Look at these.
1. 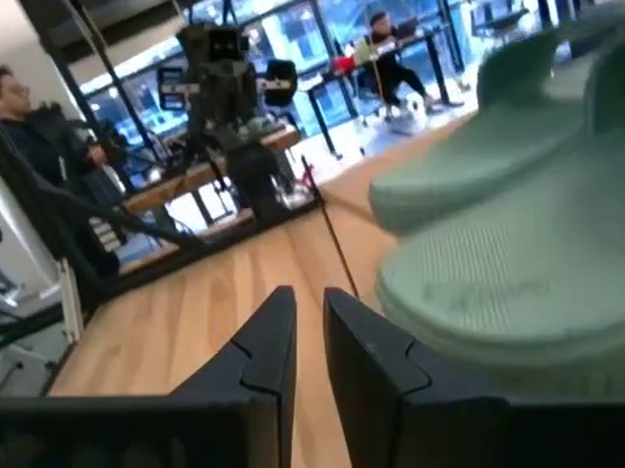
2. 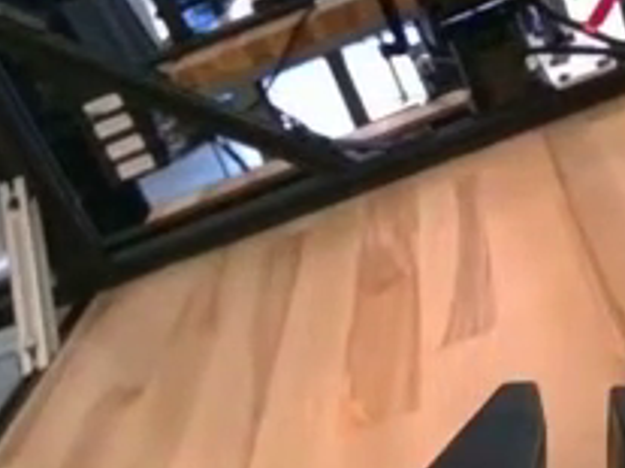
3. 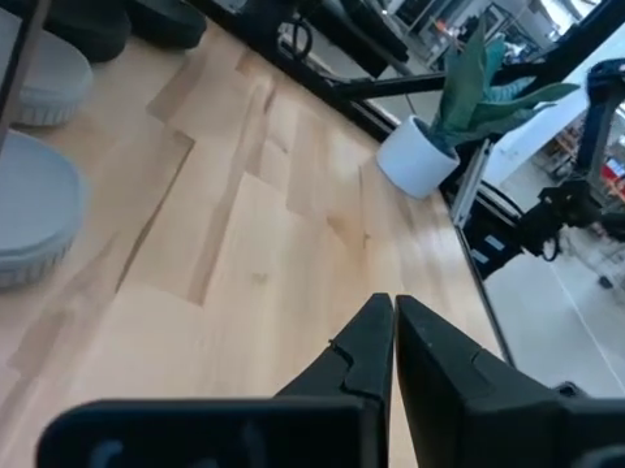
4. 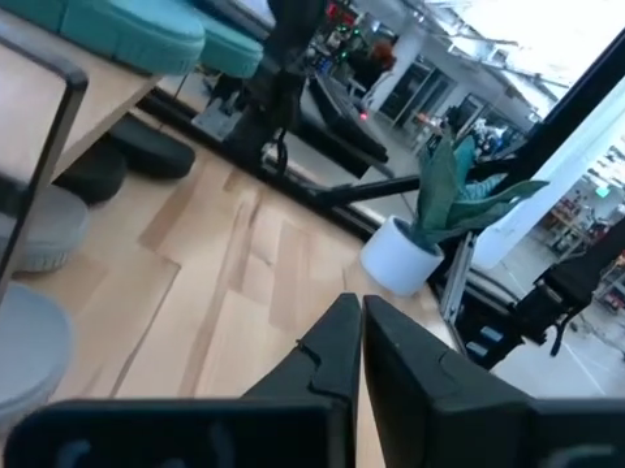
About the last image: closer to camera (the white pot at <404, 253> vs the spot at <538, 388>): The white pot at <404, 253>.
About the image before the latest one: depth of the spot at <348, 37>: 32.2 inches.
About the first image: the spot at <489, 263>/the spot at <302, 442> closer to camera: The spot at <489, 263>.
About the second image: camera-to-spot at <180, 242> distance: 31.1 inches.
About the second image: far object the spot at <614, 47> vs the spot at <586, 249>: The spot at <614, 47>.
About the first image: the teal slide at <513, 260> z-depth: 5.2 inches.
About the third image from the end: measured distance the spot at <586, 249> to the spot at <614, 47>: 10.3 inches.
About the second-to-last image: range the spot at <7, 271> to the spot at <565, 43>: 22.9 inches.
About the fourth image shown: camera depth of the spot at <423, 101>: 144.2 inches.
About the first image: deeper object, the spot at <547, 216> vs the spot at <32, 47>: The spot at <32, 47>.
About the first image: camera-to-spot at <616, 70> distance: 7.4 inches.
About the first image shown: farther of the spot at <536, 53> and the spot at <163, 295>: The spot at <163, 295>.
